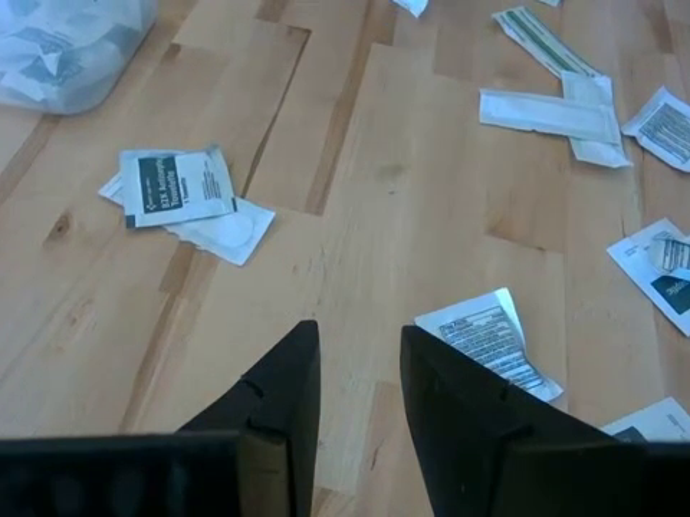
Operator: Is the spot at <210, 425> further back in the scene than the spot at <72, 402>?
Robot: nope
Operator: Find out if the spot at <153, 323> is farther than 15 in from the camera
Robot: nope
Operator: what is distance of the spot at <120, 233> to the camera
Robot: 9.1 in
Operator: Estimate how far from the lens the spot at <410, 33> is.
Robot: 13.3 in
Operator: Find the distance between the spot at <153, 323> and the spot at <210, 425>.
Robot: 6.5 in
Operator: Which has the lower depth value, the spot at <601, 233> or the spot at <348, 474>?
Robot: the spot at <348, 474>
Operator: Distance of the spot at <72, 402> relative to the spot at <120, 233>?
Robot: 3.3 in
